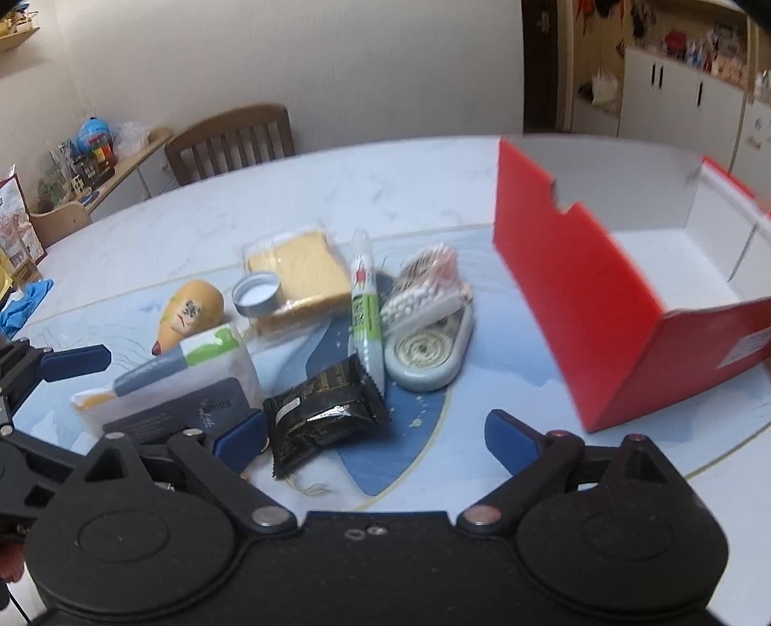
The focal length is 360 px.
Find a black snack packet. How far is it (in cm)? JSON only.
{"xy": [338, 403], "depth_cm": 19.7}
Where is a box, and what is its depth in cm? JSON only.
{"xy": [651, 309], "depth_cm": 11.9}
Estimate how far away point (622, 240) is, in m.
0.31
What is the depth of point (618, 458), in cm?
7.1
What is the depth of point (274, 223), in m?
0.41
